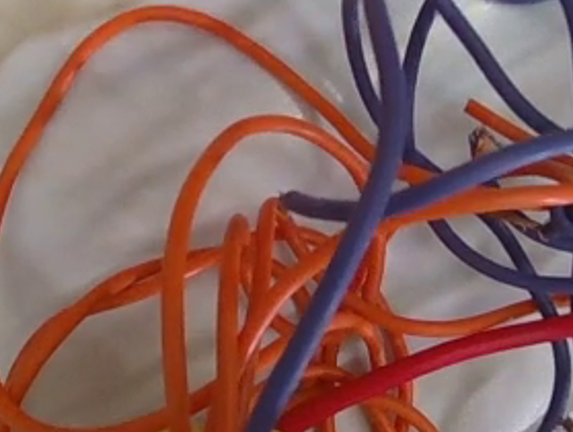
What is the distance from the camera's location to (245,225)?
3.67 inches

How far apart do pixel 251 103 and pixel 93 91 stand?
1.9 centimetres

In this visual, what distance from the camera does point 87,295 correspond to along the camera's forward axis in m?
0.094

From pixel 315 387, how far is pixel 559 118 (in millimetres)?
48

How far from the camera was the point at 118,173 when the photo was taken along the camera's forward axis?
0.315ft

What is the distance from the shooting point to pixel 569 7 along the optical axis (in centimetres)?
9.9

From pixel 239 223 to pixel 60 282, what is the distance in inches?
0.89

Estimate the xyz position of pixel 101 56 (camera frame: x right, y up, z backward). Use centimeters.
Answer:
(-2.2, 1.9, -9.6)

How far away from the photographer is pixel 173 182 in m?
0.098

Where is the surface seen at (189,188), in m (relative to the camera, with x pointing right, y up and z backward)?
(-0.011, 0.003, -0.089)

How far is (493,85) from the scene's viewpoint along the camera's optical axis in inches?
4.02

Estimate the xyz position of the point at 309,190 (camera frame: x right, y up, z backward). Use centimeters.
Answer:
(0.3, 0.3, -10.2)

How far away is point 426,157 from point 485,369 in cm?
2.8

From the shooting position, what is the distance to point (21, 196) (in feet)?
0.307

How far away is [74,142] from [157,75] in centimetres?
1.3

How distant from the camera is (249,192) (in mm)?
100

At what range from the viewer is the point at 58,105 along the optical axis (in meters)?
0.094
